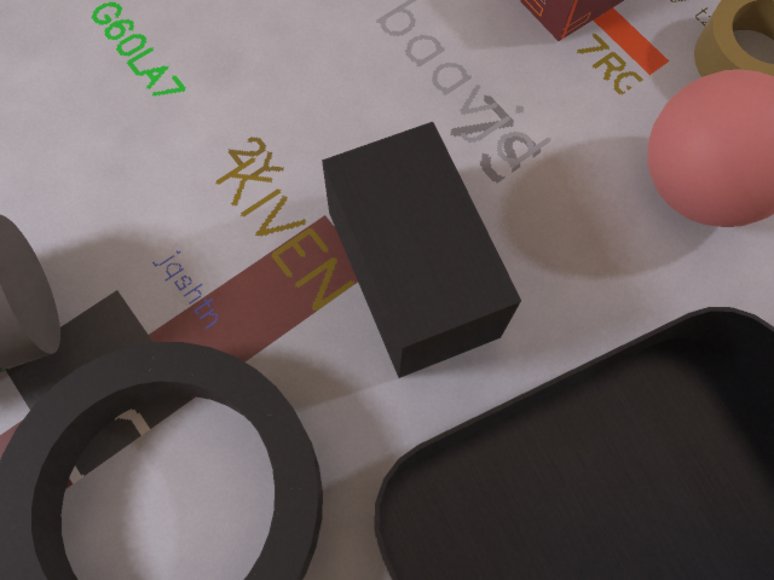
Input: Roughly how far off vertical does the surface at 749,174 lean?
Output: 40 degrees
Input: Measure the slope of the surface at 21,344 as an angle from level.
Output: 73 degrees
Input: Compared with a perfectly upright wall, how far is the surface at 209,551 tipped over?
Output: 90 degrees
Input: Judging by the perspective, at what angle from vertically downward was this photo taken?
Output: 20 degrees
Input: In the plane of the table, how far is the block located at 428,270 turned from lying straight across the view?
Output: 68 degrees
